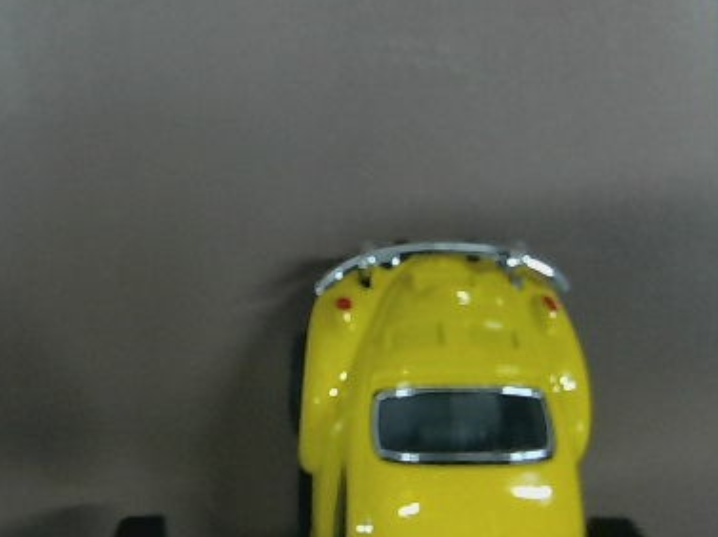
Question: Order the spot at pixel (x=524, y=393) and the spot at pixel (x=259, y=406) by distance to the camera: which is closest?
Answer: The spot at pixel (x=524, y=393).

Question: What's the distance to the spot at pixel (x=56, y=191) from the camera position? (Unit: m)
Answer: ~0.153 m.

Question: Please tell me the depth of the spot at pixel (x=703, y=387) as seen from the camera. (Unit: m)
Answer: ~0.171 m.

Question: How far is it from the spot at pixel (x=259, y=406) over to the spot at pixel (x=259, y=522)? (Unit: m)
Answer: ~0.023 m.

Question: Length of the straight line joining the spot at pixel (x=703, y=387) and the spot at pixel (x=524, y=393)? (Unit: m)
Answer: ~0.056 m.

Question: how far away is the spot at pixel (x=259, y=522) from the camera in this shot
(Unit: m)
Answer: ~0.168 m.

